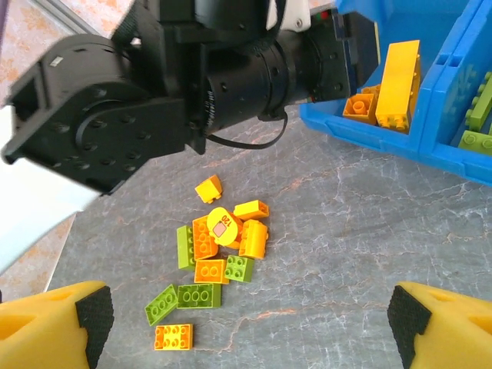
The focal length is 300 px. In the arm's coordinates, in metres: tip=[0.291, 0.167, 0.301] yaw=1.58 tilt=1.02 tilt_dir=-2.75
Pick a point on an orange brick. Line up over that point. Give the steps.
Orange brick: at (173, 336)
Spot straight below the gripper: (390, 318)
Error right in the picture ≈ -0.285 m
Error up in the picture ≈ -0.019 m
Picture right, in the arm's axes = (cos(yaw), sin(yaw)) = (cos(1.58), sin(1.58)) = (-0.009, 1.000)
Picture up, in the arm's axes = (-sin(yaw), cos(yaw)) = (-1.000, -0.009)
Move = error right × picture right + error up × picture up = -0.285 × (-0.009, 1.000) + (-0.019) × (-1.000, -0.009) = (0.022, -0.285) m
Target = tip + move = (0.291, 0.167) + (0.022, -0.285) = (0.313, -0.118) m
Distance to move = √(0.022² + (-0.285)²) = 0.286 m
Lined up already (within 0.02 m)? 0.286 ≥ 0.02, so no
